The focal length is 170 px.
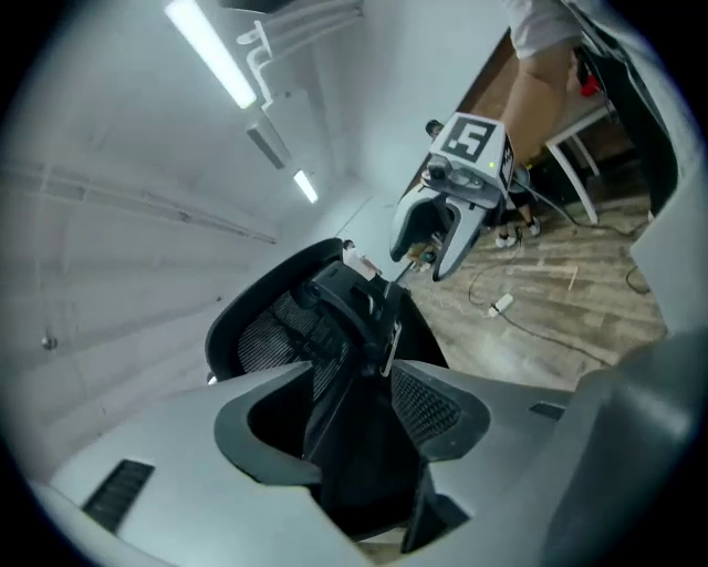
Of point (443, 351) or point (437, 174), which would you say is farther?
point (443, 351)

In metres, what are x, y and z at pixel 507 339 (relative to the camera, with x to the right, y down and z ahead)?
(1.345, 0.514, 1.147)

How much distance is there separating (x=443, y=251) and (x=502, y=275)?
89.37 inches

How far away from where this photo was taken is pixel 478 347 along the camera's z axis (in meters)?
1.400

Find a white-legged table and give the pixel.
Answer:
(561, 155)

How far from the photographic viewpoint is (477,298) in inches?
73.95

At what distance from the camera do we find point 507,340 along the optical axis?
113.9 cm

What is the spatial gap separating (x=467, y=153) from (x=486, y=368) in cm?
171.5

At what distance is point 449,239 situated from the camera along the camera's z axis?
0.167m

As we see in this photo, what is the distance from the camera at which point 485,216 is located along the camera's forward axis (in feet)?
0.508

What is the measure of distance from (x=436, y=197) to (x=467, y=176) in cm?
4.6

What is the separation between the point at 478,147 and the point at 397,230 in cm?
14.1

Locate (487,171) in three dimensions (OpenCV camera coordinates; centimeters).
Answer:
(13.7, -11.6, 12.9)

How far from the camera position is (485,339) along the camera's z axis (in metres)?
1.389

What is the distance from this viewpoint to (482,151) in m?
0.128

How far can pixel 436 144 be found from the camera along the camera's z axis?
0.160 m

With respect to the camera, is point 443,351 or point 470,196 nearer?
point 470,196
